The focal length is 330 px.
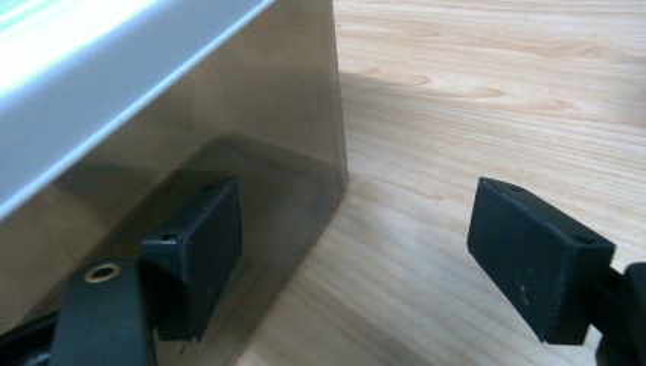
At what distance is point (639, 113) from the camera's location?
0.179 metres

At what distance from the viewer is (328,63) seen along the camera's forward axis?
12.6 cm

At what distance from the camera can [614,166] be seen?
16.2 centimetres

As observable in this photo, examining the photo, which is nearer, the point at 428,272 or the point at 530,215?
the point at 530,215

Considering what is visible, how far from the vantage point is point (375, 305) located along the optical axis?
145mm

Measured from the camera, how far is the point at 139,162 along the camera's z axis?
7.1cm

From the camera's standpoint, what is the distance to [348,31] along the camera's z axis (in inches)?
12.19

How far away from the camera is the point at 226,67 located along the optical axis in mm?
81

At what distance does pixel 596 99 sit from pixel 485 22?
11.8 cm

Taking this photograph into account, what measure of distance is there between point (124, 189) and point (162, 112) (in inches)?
1.03

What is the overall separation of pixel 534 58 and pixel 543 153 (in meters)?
0.091

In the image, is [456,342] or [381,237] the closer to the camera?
[456,342]

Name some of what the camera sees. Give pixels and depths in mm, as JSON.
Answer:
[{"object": "box wall", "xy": [227, 115], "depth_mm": 86}]

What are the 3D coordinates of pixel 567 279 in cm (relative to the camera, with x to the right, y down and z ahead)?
(5.0, 1.9, 6.6)

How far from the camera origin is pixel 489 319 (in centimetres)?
13.2

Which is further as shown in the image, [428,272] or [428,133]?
[428,133]

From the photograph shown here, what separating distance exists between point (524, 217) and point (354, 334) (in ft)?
0.295

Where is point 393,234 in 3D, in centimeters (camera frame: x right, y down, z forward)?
(3.6, 2.5, 16.5)
